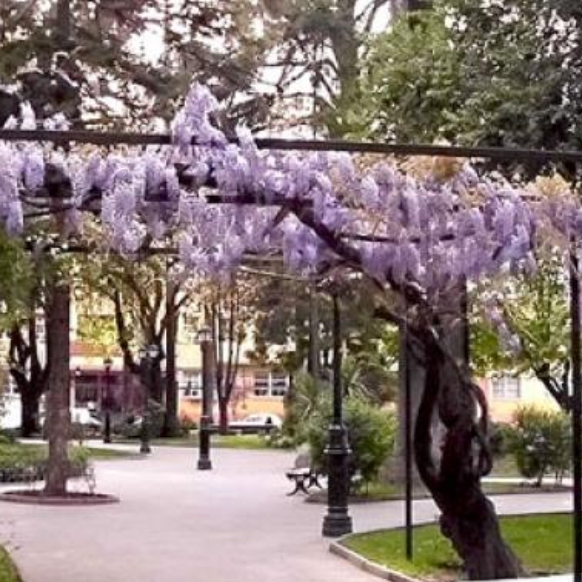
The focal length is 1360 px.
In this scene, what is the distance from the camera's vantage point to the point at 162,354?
179 feet

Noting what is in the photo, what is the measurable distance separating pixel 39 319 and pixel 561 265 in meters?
30.9

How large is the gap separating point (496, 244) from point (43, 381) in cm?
3956

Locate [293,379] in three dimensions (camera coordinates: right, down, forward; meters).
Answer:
(0.08, 3.01, 46.11)

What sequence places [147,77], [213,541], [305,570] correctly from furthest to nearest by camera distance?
[147,77] > [213,541] > [305,570]

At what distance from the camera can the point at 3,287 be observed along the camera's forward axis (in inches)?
580

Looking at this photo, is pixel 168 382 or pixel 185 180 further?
pixel 168 382

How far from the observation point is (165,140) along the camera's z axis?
337 inches

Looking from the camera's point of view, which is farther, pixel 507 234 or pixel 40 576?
pixel 40 576

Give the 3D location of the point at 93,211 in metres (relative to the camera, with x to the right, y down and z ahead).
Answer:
(-1.48, -0.59, 10.18)

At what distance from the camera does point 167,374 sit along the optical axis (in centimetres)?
5494

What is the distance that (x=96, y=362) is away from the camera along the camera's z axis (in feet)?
261

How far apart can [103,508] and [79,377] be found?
188 ft

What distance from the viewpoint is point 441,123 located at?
17107 mm

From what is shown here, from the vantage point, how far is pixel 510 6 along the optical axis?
55.6ft

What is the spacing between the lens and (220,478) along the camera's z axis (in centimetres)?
2937

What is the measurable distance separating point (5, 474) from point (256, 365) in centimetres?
3824

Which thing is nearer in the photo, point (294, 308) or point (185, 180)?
point (185, 180)

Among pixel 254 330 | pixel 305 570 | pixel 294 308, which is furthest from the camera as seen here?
pixel 254 330

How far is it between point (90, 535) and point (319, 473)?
681 centimetres

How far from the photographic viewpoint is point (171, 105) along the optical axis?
21.3 m

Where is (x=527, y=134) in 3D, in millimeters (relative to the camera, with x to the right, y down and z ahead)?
(2677, -1767, 15481)

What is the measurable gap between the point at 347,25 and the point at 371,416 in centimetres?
855
